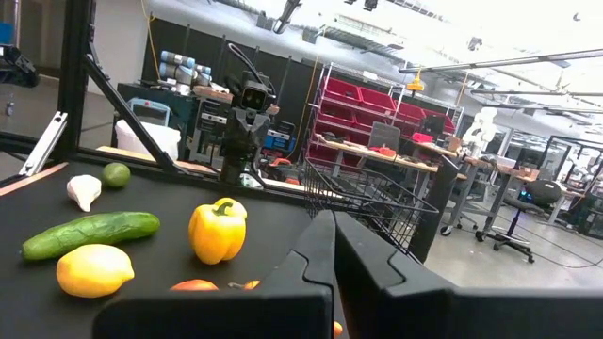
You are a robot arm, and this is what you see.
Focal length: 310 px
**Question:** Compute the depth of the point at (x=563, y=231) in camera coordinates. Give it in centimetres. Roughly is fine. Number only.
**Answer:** 481

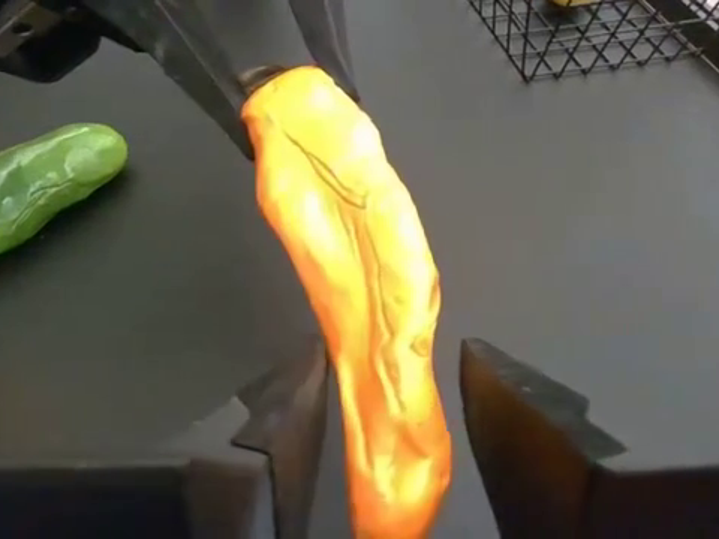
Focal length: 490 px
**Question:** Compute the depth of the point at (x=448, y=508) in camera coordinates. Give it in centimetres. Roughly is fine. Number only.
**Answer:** 21

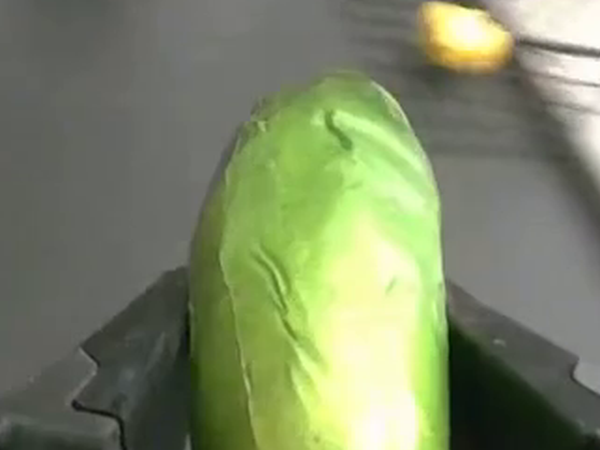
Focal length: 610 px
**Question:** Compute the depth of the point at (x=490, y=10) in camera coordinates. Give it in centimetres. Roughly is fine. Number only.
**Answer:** 59

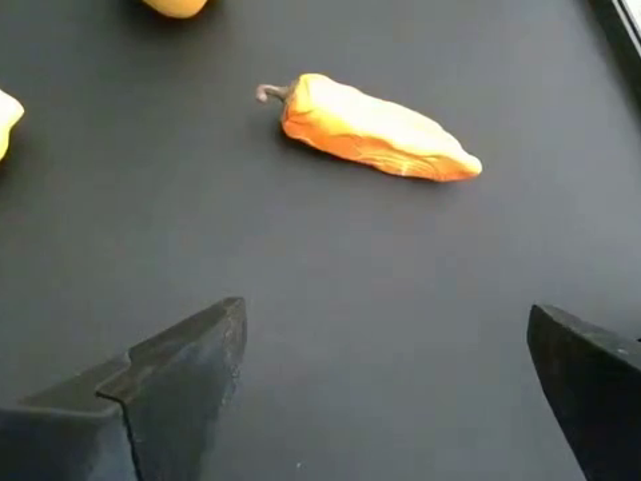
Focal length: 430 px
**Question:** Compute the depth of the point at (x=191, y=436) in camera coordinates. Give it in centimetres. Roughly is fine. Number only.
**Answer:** 8

